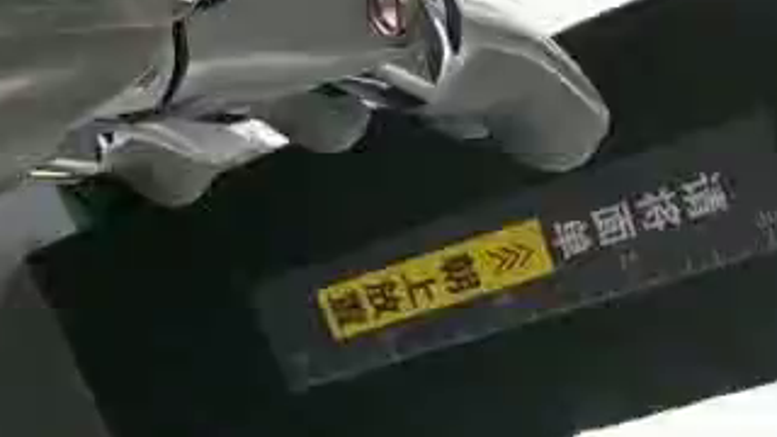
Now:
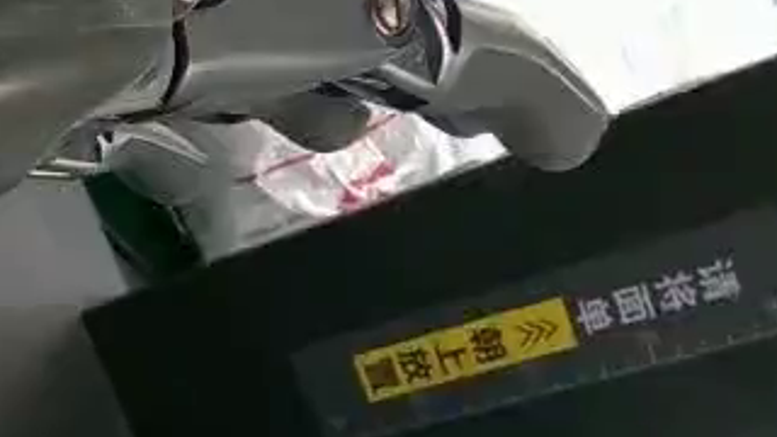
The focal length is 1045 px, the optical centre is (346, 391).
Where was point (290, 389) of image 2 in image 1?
[251, 329]
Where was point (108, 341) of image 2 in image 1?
[59, 288]
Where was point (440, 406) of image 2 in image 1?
[411, 341]
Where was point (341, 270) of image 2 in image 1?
[300, 199]
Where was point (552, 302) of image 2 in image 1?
[526, 225]
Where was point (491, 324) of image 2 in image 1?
[462, 251]
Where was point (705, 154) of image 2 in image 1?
[688, 58]
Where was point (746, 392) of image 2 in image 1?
[734, 315]
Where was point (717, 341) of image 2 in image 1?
[703, 262]
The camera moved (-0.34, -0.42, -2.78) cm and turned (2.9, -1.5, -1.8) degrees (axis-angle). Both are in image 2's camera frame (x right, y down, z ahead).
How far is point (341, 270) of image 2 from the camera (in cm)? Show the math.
In image 1: (300, 199)
Lens distortion: small
Corrected for the turn = (300, 199) rotated by (-2.9, 1.5, 1.8) degrees = (333, 252)
Parallax in y = 252 - 270 = -18 px
Pixels from centre = 252 - 391 = -139 px
Depth = (focal length * move down - pixels from centre * move ahead) / parallax = (1045 * (-0.42) - (-139) * (-2.78)) / (-18) = (-438.9 - 386.42) / (-18) = -825.32 / (-18) = 45.9 cm
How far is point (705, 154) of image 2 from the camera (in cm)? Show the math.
In image 1: (688, 58)
Lens distortion: small
Corrected for the turn = (688, 58) rotated by (-2.9, 1.5, 1.8) degrees = (723, 124)
Parallax in y = 124 - 154 = -30 px
Pixels from centre = 124 - 391 = -267 px
Depth = (focal length * move down - pixels from centre * move ahead) / parallax = (1045 * (-0.42) - (-267) * (-2.78)) / (-30) = (-438.9 - 742.26) / (-30) = -1181.16 / (-30) = 39.4 cm
